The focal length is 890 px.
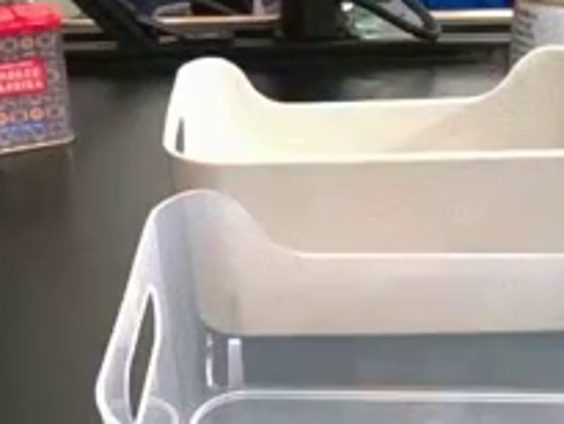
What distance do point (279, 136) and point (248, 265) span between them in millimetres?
161

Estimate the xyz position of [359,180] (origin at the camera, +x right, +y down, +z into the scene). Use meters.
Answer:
(0.028, -0.011, 0.339)

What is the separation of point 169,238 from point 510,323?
128 millimetres

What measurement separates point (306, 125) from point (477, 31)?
0.341m

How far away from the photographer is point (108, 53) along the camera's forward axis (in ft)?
2.444

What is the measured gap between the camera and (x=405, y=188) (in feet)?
1.123

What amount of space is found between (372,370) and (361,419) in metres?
0.026

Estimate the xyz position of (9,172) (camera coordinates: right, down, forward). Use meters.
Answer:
(-0.167, -0.024, 0.538)

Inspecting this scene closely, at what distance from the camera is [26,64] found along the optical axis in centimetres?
55.7

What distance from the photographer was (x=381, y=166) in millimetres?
338

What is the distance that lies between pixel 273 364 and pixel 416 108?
0.188 m

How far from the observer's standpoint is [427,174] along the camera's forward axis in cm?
34.1

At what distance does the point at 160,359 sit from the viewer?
272 millimetres

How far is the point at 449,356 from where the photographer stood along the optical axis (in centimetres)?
33.0

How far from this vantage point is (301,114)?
468 millimetres

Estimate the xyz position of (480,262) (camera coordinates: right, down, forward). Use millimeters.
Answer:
(69, 19, 325)

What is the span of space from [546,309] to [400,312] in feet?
0.167

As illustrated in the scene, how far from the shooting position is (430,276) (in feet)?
1.066
